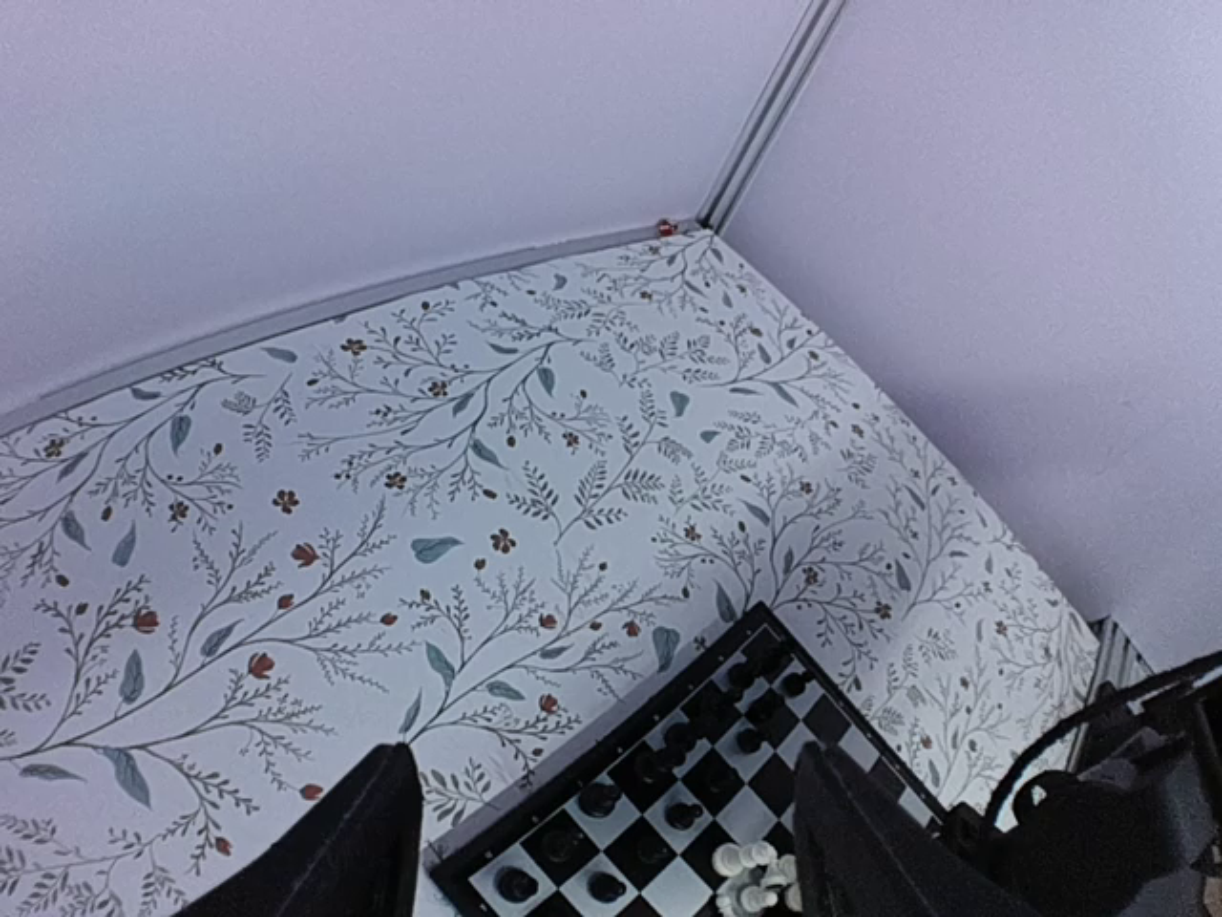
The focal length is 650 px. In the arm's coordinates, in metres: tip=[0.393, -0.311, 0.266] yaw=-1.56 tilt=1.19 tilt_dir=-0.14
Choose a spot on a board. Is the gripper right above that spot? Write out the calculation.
Board: pixel (749, 801)
Spot straight below the gripper: (427, 864)
Offset right in the image ≈ 0.179 m
Offset up in the image ≈ 0.044 m
Image right, in the arm's axes = (cos(yaw), sin(yaw)) = (cos(-1.56), sin(-1.56)) = (0.011, -1.000)
Image up, in the arm's axes = (-sin(yaw), cos(yaw)) = (1.000, 0.011)
Move = offset right × image right + offset up × image up = 0.179 × (0.011, -1.000) + 0.044 × (1.000, 0.011) = (0.046, -0.179) m
Goal = tip + move = (0.393, -0.311) + (0.046, -0.179) = (0.439, -0.490) m
Distance to move = √(0.046² + (-0.179)²) = 0.185 m
Lined up (within 0.02 m)? 0.185 ≥ 0.02, so no
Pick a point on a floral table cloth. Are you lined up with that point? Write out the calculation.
Floral table cloth: pixel (440, 516)
Spot straight below the gripper: (427, 864)
Offset right in the image ≈ -0.019 m
Offset up in the image ≈ 0.212 m
Image right, in the arm's axes = (cos(yaw), sin(yaw)) = (cos(-1.56), sin(-1.56)) = (0.011, -1.000)
Image up, in the arm's axes = (-sin(yaw), cos(yaw)) = (1.000, 0.011)
Move = offset right × image right + offset up × image up = -0.019 × (0.011, -1.000) + 0.212 × (1.000, 0.011) = (0.212, 0.021) m
Goal = tip + move = (0.393, -0.311) + (0.212, 0.021) = (0.605, -0.290) m
Distance to move = √(0.212² + 0.021²) = 0.213 m
Lined up (within 0.02 m)? 0.213 ≥ 0.02, so no
